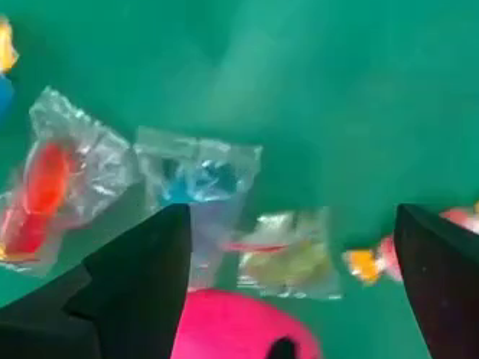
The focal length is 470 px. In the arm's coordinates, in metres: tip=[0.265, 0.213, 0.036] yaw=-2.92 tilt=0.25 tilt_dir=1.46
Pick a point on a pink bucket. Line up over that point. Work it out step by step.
Pink bucket: at (231, 352)
Where the gripper would land: (301, 129)
Offset right in the picture: about -0.021 m
Offset up in the picture: about -0.075 m
Picture right, in the arm's axes = (cos(yaw), sin(yaw)) = (cos(-2.92), sin(-2.92)) = (-0.976, -0.220)
Picture up, in the arm's axes = (-sin(yaw), cos(yaw)) = (0.220, -0.976)
Move = offset right * picture right + offset up * picture up = -0.021 * (-0.976, -0.220) + (-0.075) * (0.220, -0.976) = (0.004, 0.078) m
New position = tip + move = (0.265, 0.213) + (0.004, 0.078) = (0.269, 0.291) m
Distance to move = sqrt(0.004^2 + 0.078^2) = 0.078 m
Lined up to begin with (within 0.02 m)? 0.078 >= 0.02, so no
